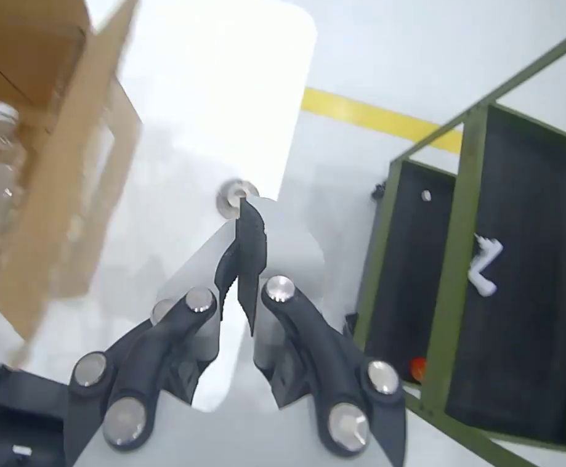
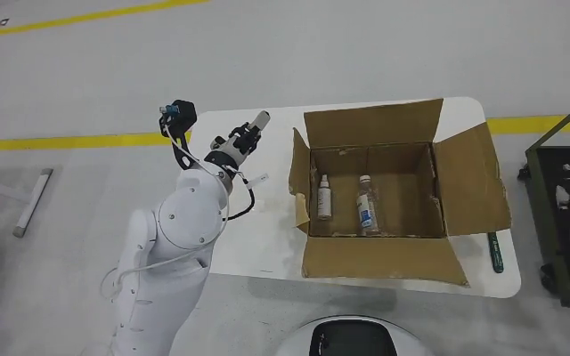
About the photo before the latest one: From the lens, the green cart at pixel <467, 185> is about 64.4 centimeters away.
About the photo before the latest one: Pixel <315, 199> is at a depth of 104.4 centimeters.
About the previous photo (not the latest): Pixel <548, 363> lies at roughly 65.3 centimeters from the camera.
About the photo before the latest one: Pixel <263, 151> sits 39.4 centimeters from the camera.
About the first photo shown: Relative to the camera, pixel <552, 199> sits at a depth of 71.8 centimeters.
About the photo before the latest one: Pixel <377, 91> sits 116.0 centimeters from the camera.
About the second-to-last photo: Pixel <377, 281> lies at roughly 89.8 centimeters from the camera.
